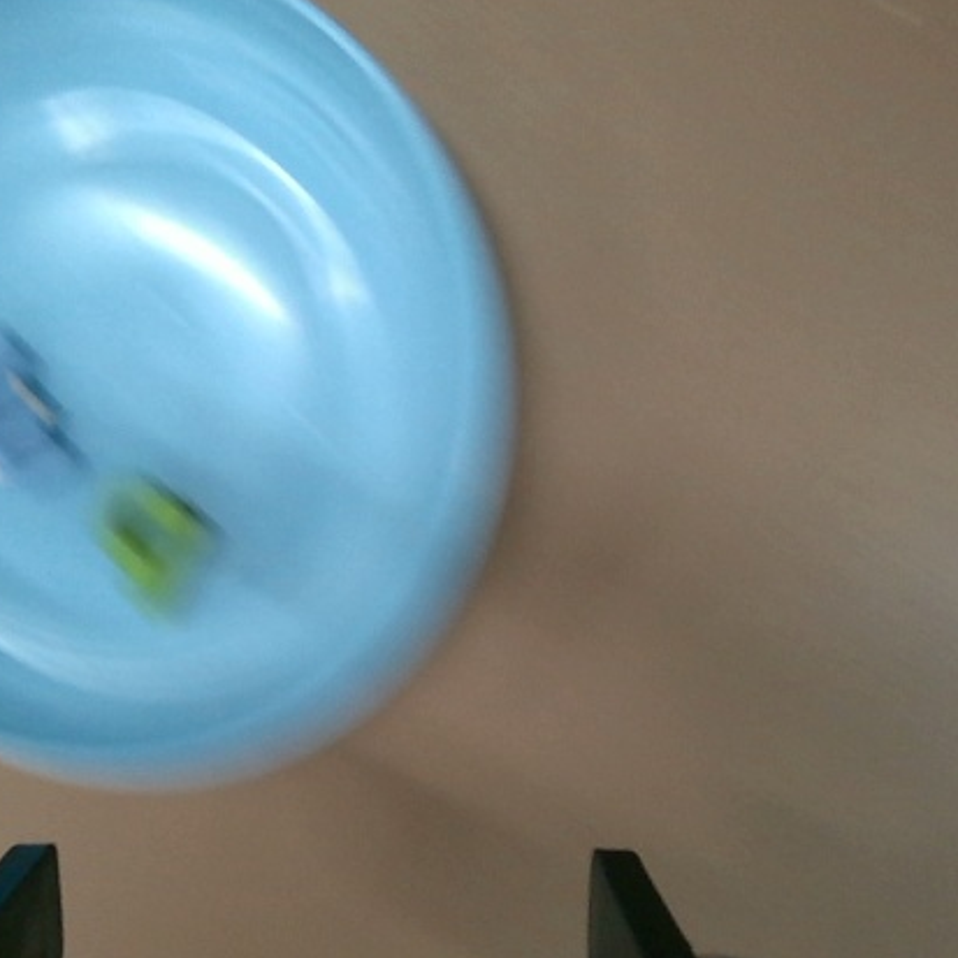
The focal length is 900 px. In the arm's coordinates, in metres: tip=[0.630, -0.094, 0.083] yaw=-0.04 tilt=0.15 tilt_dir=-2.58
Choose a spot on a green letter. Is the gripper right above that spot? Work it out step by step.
Green letter: pixel (154, 539)
Where the gripper would land: (381, 735)
Error right in the image ≈ -0.057 m
Error up in the image ≈ 0.056 m
Image right, in the arm's axes = (cos(yaw), sin(yaw)) = (cos(-0.04), sin(-0.04)) = (0.999, -0.040)
Image up, in the arm's axes = (-sin(yaw), cos(yaw)) = (0.040, 0.999)
Move = error right · image right + error up · image up = -0.057 · (0.999, -0.040) + 0.056 · (0.040, 0.999) = (-0.055, 0.058) m
New position = tip + move = (0.630, -0.094) + (-0.055, 0.058) = (0.575, -0.036) m
Distance to move = √((-0.055)² + 0.058²) = 0.080 m
Lined up (within 0.02 m)? 0.080 ≥ 0.02, so no
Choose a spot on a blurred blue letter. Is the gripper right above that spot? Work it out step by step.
Blurred blue letter: pixel (15, 418)
Where the gripper would land: (381, 735)
Error right in the image ≈ -0.095 m
Error up in the image ≈ 0.087 m
Image right, in the arm's axes = (cos(yaw), sin(yaw)) = (cos(-0.04), sin(-0.04)) = (0.999, -0.040)
Image up, in the arm's axes = (-sin(yaw), cos(yaw)) = (0.040, 0.999)
Move = error right · image right + error up · image up = -0.095 · (0.999, -0.040) + 0.087 · (0.040, 0.999) = (-0.091, 0.091) m
New position = tip + move = (0.630, -0.094) + (-0.091, 0.091) = (0.539, -0.003) m
Distance to move = √((-0.091)² + 0.091²) = 0.129 m
Lined up (within 0.02 m)? 0.129 ≥ 0.02, so no
